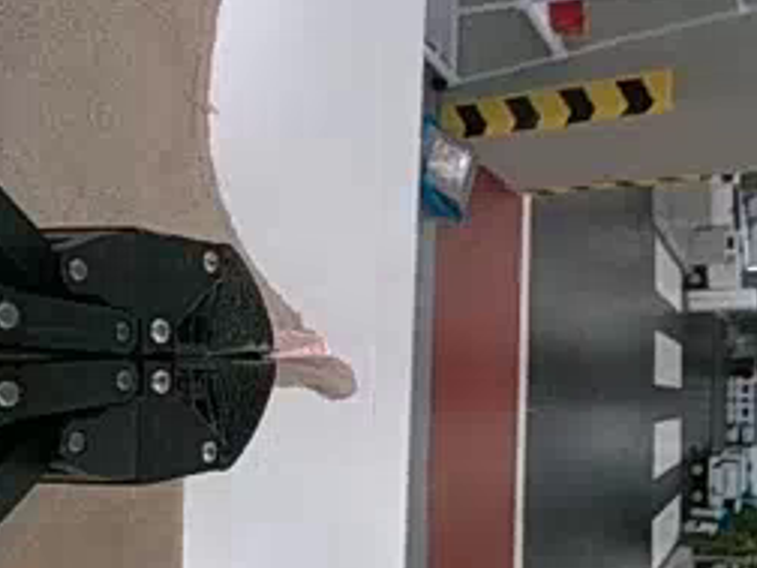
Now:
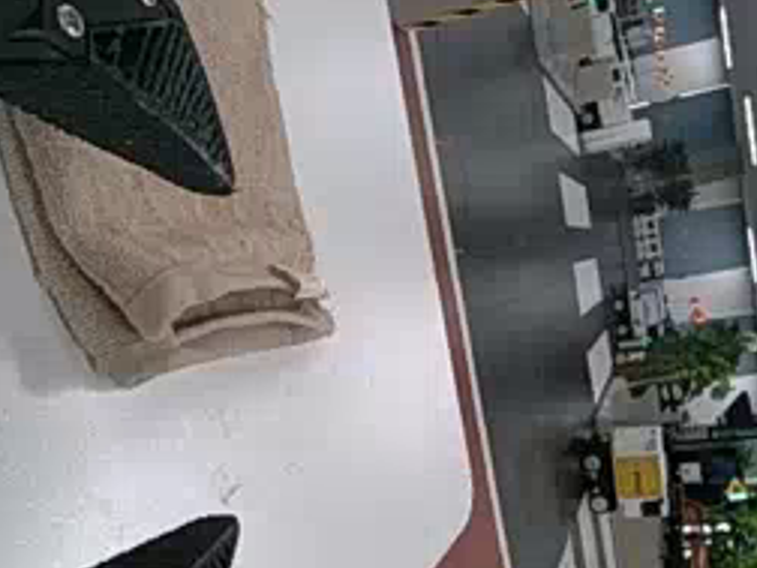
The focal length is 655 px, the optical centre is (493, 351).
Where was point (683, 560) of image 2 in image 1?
out of view
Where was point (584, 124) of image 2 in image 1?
[690, 284]
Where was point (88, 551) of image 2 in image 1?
out of view
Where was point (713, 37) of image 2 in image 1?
out of view
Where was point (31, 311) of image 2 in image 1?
out of view
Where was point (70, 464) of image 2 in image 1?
out of view
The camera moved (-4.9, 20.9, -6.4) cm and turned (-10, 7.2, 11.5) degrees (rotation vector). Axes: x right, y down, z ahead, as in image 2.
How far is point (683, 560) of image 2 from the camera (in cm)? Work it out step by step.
In image 1: out of view, so can't triangulate
Estimated depth ≈ 1052.7 cm
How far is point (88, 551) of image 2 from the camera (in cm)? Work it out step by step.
In image 1: out of view, so can't triangulate
Estimated depth ≈ 23.8 cm
